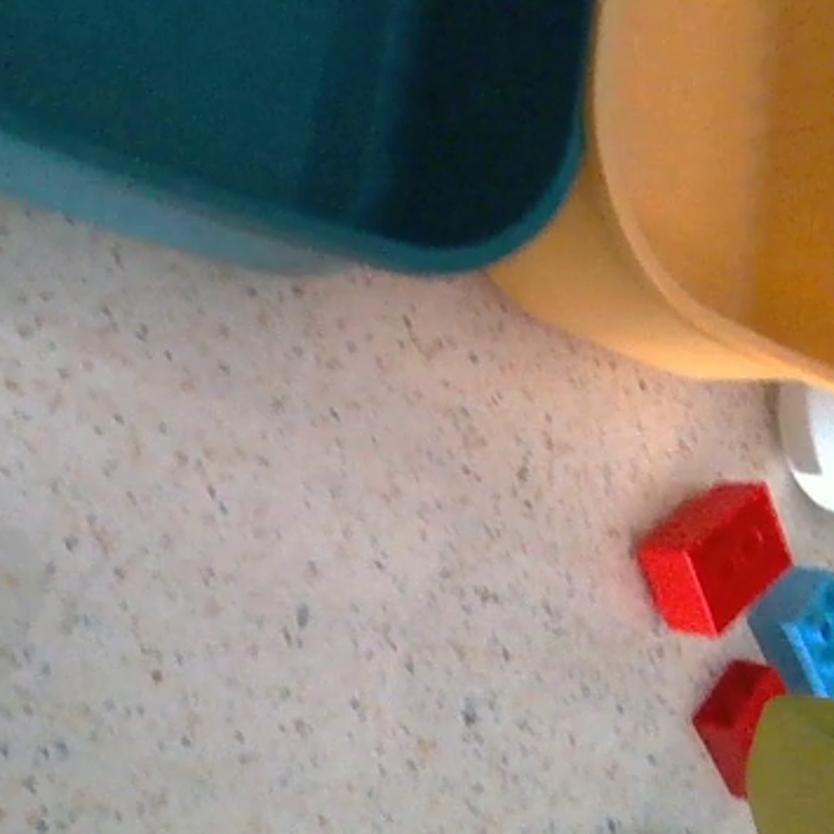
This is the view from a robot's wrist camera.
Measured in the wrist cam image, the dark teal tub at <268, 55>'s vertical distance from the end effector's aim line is 1.8 inches up.
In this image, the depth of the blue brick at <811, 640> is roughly 12.5 inches.
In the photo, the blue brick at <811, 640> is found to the right of the gripper.
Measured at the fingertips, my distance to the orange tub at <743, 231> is 11.8 inches.
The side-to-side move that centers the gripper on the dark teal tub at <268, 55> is 0.8 inches to the left.
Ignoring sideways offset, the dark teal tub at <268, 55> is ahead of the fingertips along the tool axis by 7.3 inches.
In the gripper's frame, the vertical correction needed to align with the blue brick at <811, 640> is 5.7 inches down.
